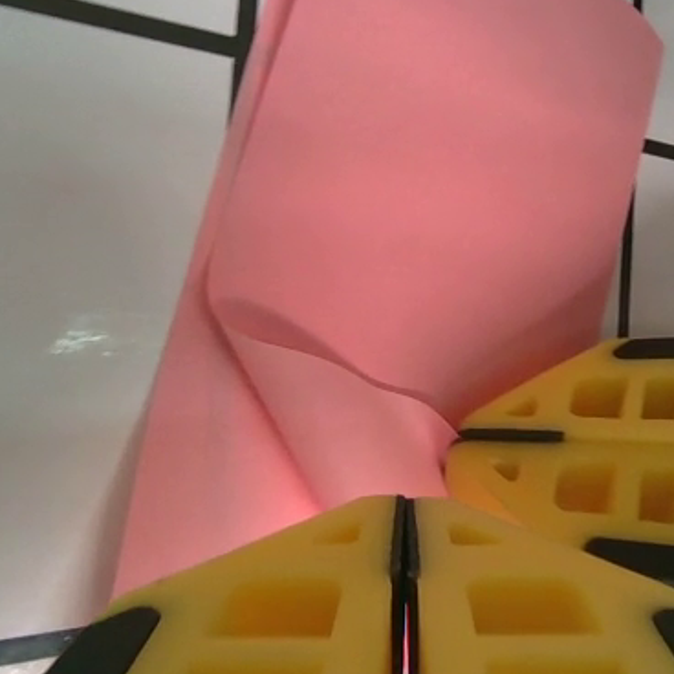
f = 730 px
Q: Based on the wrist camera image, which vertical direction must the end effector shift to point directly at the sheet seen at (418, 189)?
Up.
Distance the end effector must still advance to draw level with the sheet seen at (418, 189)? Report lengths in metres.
0.071 m.
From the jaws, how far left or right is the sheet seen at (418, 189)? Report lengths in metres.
0.003 m right.
